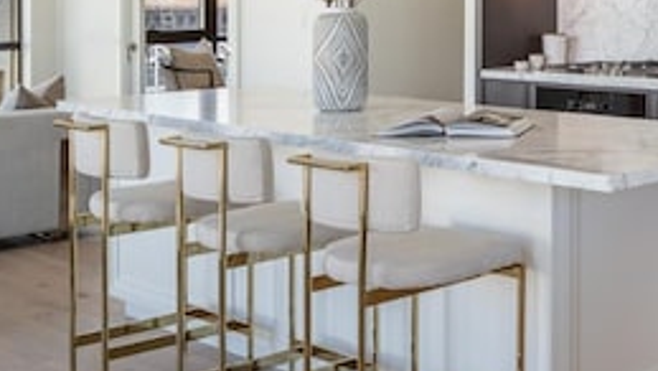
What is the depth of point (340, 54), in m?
3.926
